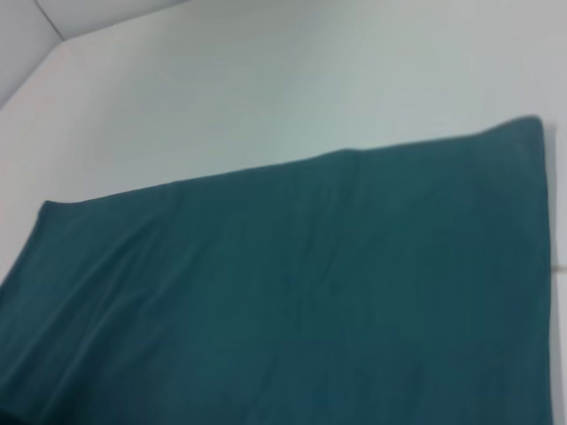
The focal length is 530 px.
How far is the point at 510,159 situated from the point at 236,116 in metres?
0.324

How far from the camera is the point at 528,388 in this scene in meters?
0.297

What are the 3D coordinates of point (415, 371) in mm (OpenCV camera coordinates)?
(77, 95, 328)

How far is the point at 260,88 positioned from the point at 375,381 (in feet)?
1.380

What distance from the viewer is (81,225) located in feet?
1.928

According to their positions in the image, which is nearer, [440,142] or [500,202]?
[500,202]

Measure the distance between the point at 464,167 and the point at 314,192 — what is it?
0.423 ft

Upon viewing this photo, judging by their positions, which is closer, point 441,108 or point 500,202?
point 500,202

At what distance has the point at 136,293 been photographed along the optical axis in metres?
0.470

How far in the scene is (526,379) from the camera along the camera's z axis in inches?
11.83

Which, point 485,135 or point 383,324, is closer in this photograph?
point 383,324

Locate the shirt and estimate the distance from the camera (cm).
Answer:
(310,291), 40.2 cm

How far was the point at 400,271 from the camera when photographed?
1.259 feet

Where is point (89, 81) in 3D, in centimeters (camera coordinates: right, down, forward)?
(-33.0, -22.2, 90.0)

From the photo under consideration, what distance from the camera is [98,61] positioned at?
954 millimetres

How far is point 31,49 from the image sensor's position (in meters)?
1.026

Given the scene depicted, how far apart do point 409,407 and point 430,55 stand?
1.243 feet

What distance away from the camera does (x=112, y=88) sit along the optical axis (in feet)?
2.755
